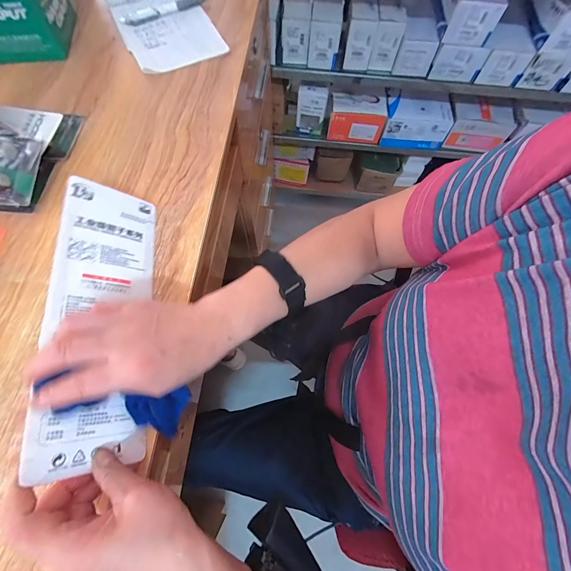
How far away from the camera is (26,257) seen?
0.322m

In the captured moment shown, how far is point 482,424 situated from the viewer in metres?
0.192

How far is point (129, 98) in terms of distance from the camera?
414mm

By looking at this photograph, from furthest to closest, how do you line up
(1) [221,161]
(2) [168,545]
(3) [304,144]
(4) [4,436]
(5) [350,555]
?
1. (3) [304,144]
2. (5) [350,555]
3. (1) [221,161]
4. (4) [4,436]
5. (2) [168,545]

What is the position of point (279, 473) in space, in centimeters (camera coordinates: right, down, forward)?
(-1.0, 29.4, 46.1)

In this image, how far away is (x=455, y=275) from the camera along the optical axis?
22.3 centimetres

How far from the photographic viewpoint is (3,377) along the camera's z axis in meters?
0.275

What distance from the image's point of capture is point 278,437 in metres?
0.473

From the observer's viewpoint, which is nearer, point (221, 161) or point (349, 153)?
point (221, 161)

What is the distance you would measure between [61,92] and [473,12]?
85.1 centimetres

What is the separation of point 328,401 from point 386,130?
0.858 m

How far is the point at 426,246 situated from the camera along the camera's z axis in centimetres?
25.7

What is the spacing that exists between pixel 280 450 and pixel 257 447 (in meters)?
0.038

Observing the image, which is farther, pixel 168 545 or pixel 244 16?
pixel 244 16

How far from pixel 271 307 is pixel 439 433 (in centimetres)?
16.4

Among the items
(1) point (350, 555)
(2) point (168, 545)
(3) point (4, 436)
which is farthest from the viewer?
(1) point (350, 555)

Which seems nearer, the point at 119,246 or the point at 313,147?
the point at 119,246

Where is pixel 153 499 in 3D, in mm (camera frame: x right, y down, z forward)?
(-89, 144, 199)

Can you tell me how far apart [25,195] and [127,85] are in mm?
221

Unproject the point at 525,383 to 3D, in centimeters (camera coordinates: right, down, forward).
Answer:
(13.7, 5.6, 16.8)

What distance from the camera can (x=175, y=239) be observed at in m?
0.329

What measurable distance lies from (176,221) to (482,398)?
1.069 feet

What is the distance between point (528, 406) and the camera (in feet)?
0.543
